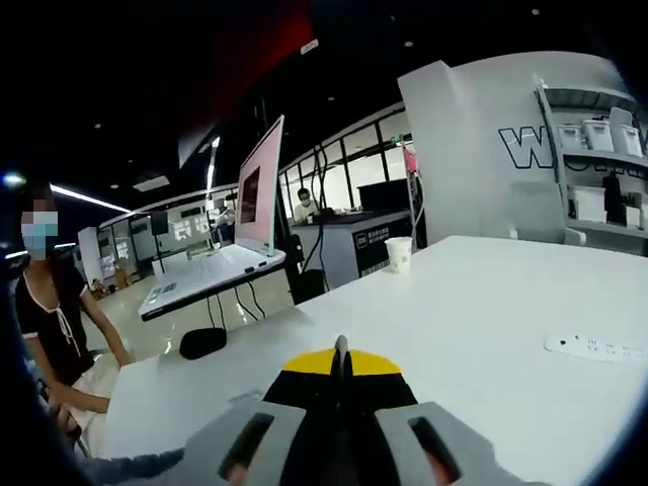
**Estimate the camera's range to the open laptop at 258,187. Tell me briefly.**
39 centimeters from the camera.

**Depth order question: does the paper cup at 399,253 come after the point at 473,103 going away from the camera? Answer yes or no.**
no

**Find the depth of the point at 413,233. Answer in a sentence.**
That's 243 centimeters.

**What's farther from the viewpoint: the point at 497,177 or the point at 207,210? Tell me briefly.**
the point at 207,210

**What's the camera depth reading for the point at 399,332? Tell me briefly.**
Approximately 30 centimeters.

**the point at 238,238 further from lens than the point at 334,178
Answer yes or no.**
no

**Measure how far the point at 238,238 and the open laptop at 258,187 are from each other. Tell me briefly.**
Best guess: 21 centimeters.

